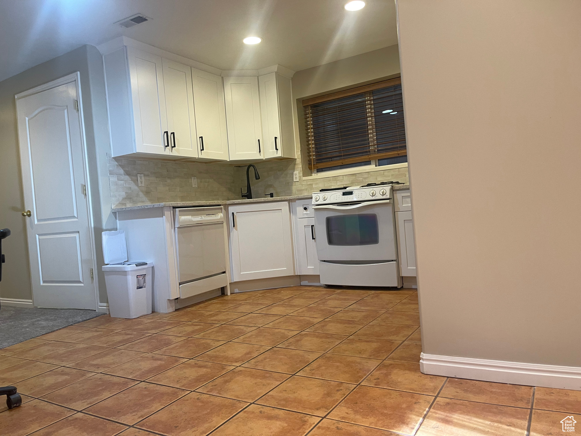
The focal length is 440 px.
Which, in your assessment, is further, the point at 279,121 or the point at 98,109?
the point at 279,121

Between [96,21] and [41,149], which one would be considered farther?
[41,149]

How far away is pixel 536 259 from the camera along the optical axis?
1.54 meters

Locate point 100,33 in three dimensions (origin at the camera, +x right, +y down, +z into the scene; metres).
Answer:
(-1.44, -1.39, 3.29)

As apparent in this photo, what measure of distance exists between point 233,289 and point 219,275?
11.1 inches

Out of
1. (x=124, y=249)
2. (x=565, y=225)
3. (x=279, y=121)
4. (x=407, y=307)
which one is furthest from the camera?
(x=279, y=121)

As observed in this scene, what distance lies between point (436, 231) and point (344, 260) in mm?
2053

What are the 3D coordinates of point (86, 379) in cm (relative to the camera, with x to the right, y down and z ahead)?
(-93, 73, 199)

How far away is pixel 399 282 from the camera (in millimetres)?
3551

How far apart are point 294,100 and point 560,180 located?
11.2 ft

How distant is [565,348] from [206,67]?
12.1ft

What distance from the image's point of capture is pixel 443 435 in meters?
1.27

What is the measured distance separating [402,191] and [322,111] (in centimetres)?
152

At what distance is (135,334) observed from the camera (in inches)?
108

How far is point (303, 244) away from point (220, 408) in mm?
2508

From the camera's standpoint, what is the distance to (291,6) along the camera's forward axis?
3.07 meters

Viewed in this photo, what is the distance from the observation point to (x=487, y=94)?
5.20ft

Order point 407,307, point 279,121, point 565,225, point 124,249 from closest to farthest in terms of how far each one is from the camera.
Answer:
1. point 565,225
2. point 407,307
3. point 124,249
4. point 279,121

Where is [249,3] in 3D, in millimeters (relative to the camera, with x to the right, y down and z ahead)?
(-278, -1459, 2973)

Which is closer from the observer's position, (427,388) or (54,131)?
(427,388)

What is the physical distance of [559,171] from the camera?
1490 mm

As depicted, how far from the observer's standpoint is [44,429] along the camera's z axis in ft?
4.92

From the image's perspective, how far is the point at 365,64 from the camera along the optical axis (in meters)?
4.21
